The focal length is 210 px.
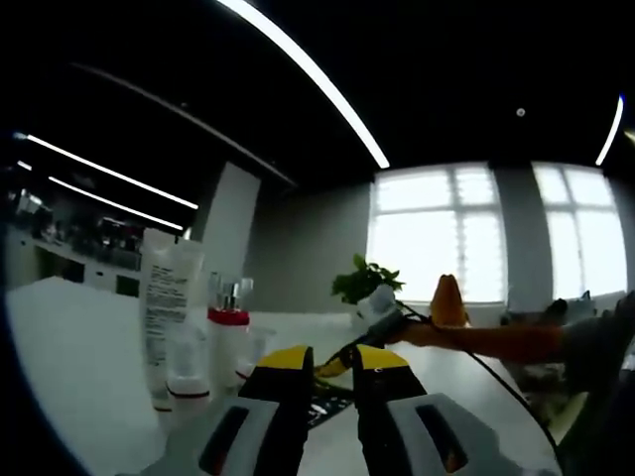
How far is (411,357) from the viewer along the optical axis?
0.50 m

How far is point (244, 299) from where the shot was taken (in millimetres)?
195

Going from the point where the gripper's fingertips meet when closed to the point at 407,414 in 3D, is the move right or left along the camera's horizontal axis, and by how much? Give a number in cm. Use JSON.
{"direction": "right", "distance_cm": 2.8}

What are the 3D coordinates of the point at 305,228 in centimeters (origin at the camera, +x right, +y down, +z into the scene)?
(-35.8, -33.5, 326.6)

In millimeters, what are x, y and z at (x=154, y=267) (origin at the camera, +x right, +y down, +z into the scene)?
(-134, 13, 121)

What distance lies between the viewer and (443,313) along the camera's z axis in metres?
1.09

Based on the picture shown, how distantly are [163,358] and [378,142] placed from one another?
251.5 centimetres

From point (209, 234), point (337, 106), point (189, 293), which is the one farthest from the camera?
point (209, 234)

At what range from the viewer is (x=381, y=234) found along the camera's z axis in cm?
268.4

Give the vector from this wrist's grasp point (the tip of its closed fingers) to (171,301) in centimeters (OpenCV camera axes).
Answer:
(-12.0, -1.0, 0.3)

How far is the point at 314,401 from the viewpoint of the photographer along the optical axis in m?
0.24

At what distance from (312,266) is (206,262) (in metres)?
1.48

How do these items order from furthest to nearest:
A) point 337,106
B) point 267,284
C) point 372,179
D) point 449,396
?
1. point 267,284
2. point 372,179
3. point 337,106
4. point 449,396

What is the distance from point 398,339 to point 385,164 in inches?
98.99

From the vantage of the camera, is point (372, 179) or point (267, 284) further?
point (267, 284)

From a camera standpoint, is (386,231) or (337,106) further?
(386,231)

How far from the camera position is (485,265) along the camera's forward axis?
73.25 inches

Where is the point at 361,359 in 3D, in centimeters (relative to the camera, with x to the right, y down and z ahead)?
(1.7, 5.5, 9.5)

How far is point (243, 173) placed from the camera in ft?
9.60

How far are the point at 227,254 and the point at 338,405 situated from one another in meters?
2.86

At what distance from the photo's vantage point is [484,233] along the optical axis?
1937 mm

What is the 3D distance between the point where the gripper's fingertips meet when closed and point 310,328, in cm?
80.1

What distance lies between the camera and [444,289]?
1148 mm

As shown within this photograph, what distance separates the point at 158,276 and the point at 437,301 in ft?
4.39

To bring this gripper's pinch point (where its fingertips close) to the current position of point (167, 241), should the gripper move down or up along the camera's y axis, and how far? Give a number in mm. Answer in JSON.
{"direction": "up", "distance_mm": 57}

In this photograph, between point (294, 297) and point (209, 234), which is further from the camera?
point (294, 297)

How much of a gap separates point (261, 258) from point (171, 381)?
3.66 meters
